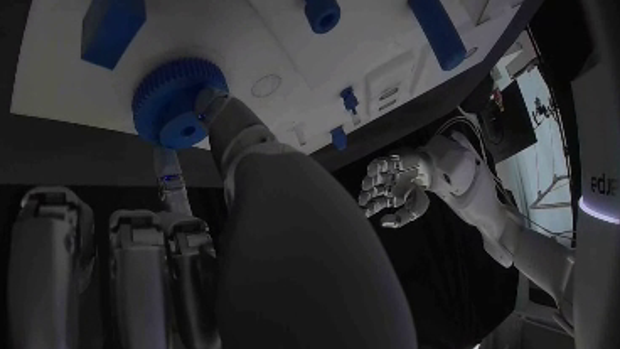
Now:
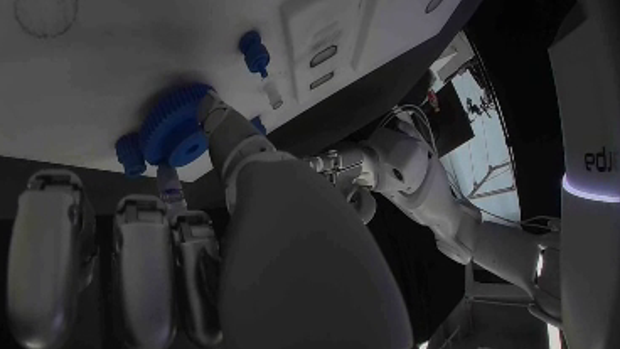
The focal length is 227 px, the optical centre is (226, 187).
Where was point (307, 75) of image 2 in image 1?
[377, 104]
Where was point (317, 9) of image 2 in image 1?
[386, 76]
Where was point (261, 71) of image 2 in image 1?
[352, 112]
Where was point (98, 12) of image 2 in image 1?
[281, 87]
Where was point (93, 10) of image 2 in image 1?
[279, 87]
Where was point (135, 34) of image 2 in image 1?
[293, 95]
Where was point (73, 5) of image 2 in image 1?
[272, 85]
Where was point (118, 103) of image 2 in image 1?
[268, 123]
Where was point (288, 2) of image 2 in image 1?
[370, 74]
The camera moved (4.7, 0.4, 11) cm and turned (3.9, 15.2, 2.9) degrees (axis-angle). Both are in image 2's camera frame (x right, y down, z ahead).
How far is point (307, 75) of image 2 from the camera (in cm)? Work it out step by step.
Match in image 1: (377, 104)
Lens distortion: too large to triangulate
Estimated depth ≈ 18.3 cm
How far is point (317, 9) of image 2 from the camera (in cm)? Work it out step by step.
Match in image 1: (386, 76)
Lens distortion: too large to triangulate
Estimated depth ≈ 11.6 cm
